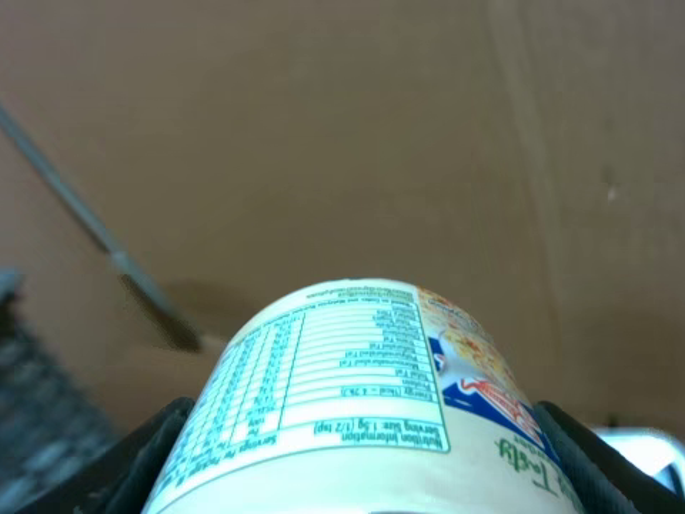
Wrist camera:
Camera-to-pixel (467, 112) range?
About 0.267 m.
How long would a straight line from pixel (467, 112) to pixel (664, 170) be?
About 0.110 m.
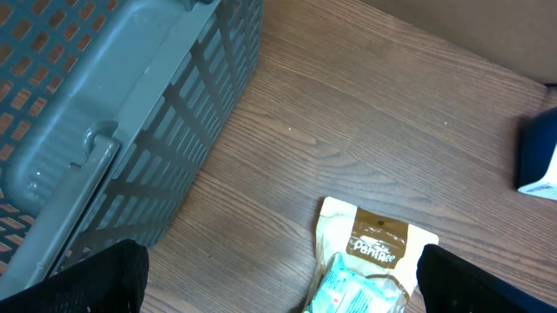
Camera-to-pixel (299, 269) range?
About 0.385 m.
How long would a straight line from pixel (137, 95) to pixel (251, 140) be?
About 0.244 m.
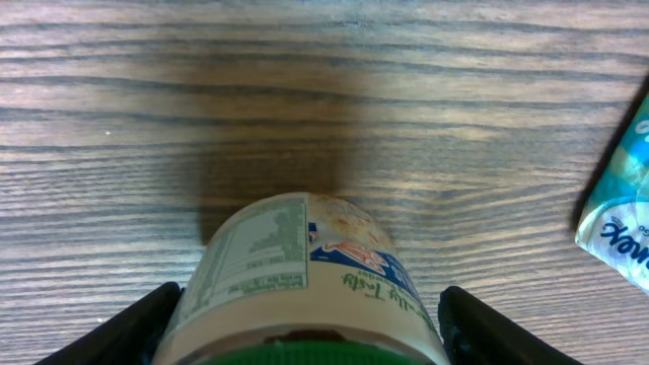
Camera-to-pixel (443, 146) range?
About 0.106 m.
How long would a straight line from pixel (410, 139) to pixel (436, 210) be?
About 0.028 m.
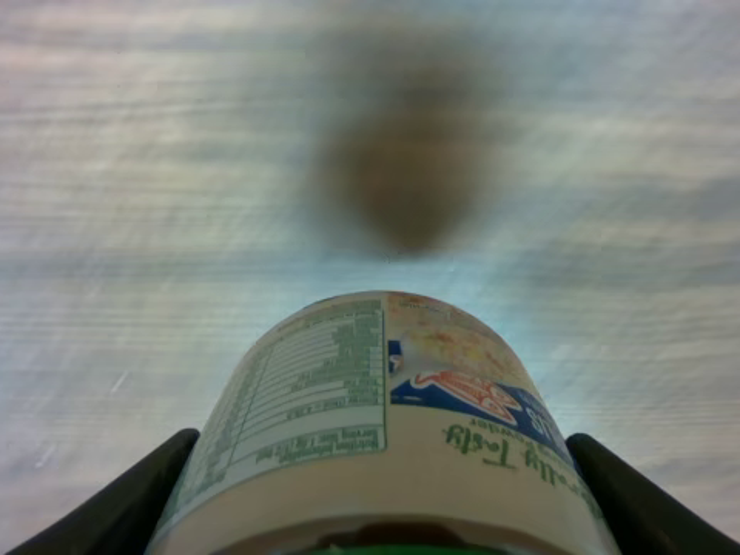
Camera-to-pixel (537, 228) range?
About 0.152 m.
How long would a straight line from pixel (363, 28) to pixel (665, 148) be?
About 0.092 m.
